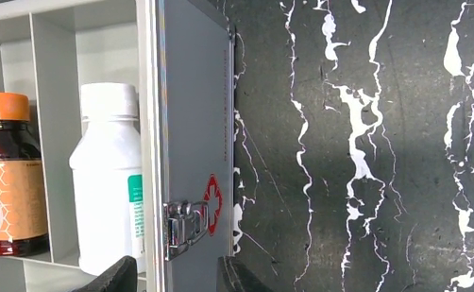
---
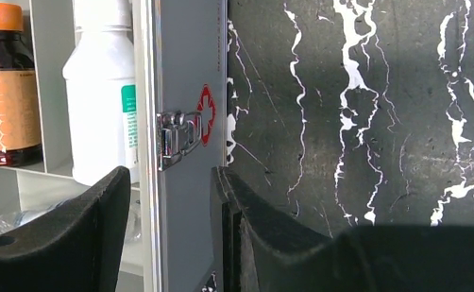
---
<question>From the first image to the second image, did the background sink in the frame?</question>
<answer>no</answer>
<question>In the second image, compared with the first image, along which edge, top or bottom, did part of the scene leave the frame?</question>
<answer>top</answer>
